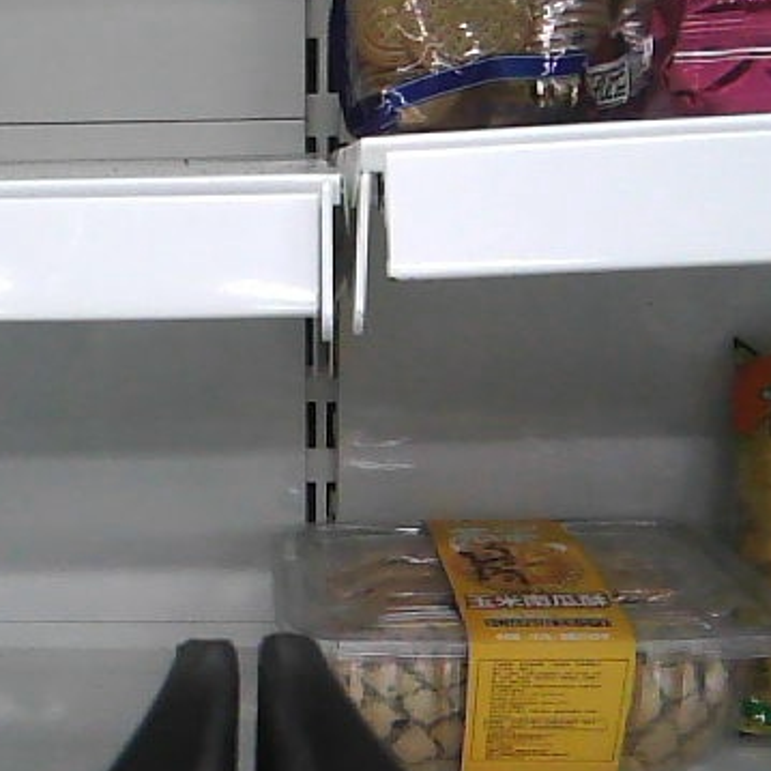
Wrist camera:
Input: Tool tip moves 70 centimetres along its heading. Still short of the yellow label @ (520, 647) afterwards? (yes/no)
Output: no
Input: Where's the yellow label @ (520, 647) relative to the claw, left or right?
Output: Right, judging by the image.
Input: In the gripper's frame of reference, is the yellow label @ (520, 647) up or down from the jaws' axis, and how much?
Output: Move 17.9 centimetres down.
